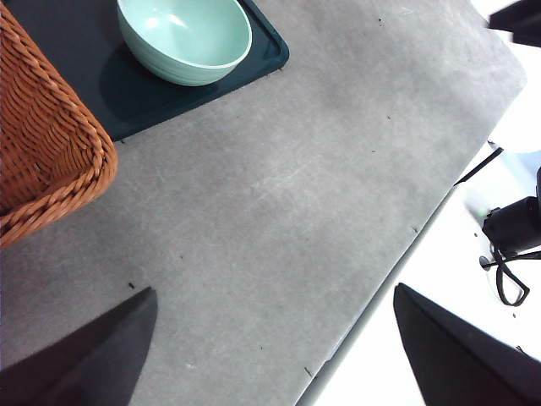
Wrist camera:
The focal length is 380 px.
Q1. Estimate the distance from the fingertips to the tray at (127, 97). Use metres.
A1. 0.284 m.

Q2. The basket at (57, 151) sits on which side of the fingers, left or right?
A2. Left.

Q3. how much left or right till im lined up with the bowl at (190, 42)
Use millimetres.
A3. 90 mm left.

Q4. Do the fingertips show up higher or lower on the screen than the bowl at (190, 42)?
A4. Lower.

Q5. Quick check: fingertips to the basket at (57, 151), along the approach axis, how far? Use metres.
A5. 0.157 m.

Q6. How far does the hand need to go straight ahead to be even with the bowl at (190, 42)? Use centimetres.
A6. 32.4 cm.

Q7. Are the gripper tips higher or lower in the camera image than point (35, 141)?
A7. Lower.

